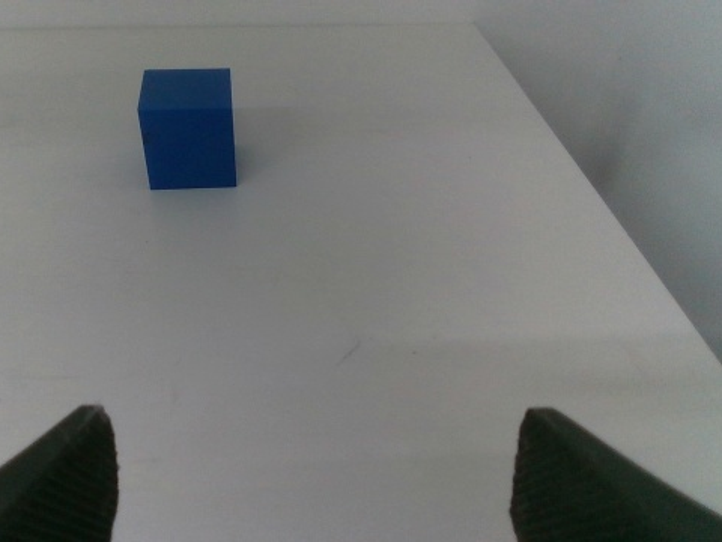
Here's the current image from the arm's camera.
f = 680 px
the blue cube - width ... 5.0 centimeters
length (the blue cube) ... 7.0 centimeters
